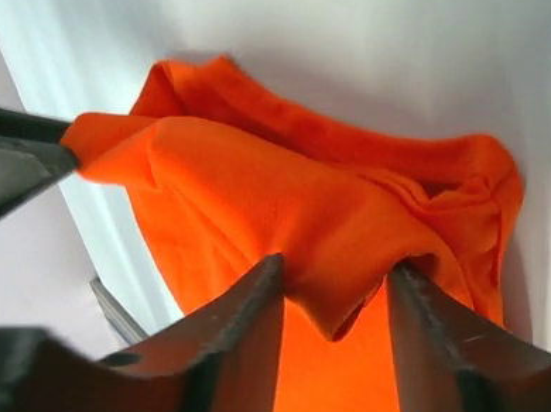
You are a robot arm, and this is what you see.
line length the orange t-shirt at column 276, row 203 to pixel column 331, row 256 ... 3cm
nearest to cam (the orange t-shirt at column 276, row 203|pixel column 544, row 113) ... pixel column 544, row 113
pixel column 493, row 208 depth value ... 16cm
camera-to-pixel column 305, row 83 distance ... 21cm
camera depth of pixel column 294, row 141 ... 21cm
